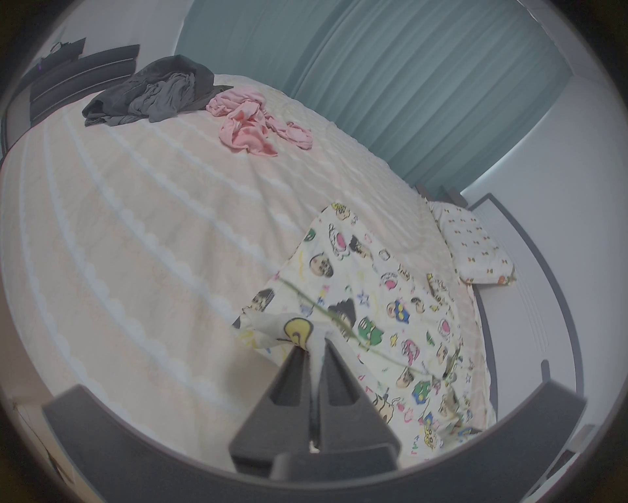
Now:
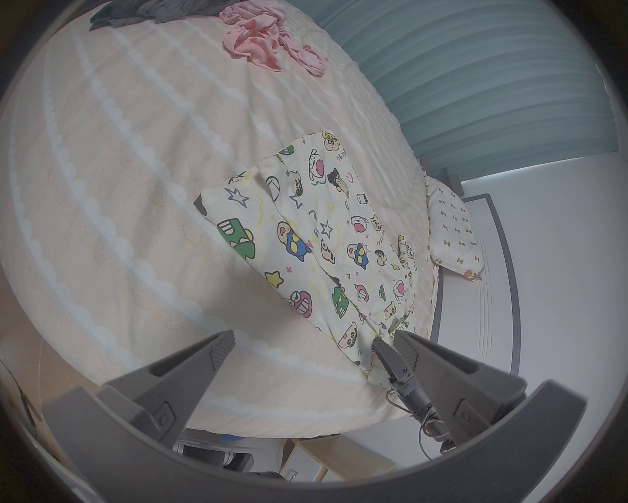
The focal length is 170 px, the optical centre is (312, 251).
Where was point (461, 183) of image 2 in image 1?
[461, 193]
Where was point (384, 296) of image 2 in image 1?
[433, 341]
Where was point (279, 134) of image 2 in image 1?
[297, 220]
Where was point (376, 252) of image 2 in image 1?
[412, 301]
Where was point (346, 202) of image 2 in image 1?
[373, 265]
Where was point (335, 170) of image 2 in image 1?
[353, 237]
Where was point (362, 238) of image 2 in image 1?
[396, 293]
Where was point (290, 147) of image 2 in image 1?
[311, 231]
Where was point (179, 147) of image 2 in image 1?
[211, 256]
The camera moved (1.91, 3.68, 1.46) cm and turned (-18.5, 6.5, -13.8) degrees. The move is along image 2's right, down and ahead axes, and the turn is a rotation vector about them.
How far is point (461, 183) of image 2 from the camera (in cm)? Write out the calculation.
Same point in image 1: (461, 193)
Lens distortion: too large to triangulate
Depth ≈ 114.6 cm
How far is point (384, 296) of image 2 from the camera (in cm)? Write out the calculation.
Same point in image 1: (433, 341)
Lens distortion: too large to triangulate
Depth ≈ 35.3 cm
